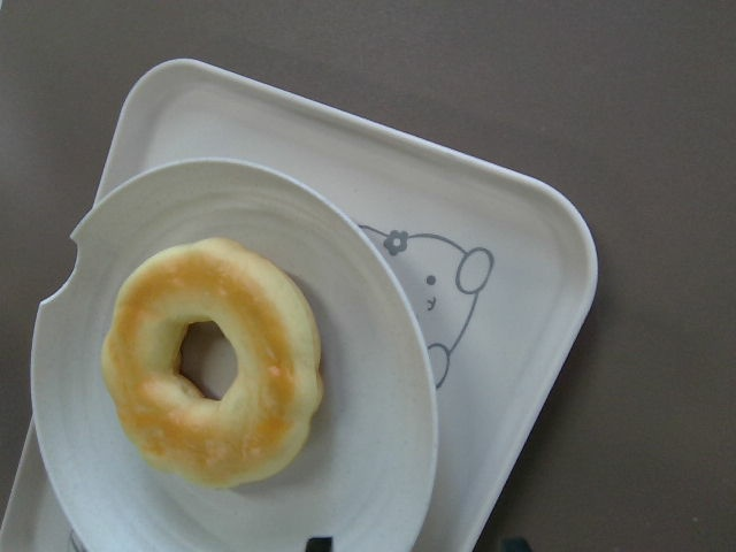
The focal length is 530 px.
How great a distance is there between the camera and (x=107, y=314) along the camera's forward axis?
0.256 m

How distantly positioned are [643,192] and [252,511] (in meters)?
0.207

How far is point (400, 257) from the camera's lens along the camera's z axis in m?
0.211

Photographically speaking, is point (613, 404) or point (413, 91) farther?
point (413, 91)

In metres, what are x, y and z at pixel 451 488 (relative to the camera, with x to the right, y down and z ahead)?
(0.032, 0.083, 0.206)

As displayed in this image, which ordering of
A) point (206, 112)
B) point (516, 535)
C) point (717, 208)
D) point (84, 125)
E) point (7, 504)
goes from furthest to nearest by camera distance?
1. point (7, 504)
2. point (84, 125)
3. point (206, 112)
4. point (516, 535)
5. point (717, 208)

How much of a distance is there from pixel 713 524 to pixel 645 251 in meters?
0.094

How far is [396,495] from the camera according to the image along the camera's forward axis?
8.29 inches

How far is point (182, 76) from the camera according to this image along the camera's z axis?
0.241 metres

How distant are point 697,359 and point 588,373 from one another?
0.113 feet

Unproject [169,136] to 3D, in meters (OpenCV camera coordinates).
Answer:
(-0.095, -0.065, 0.252)

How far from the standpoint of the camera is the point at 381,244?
21.4cm

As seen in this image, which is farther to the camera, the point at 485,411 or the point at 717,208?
the point at 485,411

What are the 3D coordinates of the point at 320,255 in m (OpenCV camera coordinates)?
(-0.021, -0.008, 0.223)

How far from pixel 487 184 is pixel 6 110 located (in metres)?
0.274

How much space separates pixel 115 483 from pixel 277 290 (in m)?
0.136

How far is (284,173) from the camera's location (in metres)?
0.229

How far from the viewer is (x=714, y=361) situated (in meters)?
0.175

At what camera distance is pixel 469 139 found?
0.662 feet

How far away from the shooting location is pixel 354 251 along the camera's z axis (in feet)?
0.703

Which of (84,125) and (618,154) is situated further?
(84,125)

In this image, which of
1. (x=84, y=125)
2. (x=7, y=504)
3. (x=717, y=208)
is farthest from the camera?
(x=7, y=504)

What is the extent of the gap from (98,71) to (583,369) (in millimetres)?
267
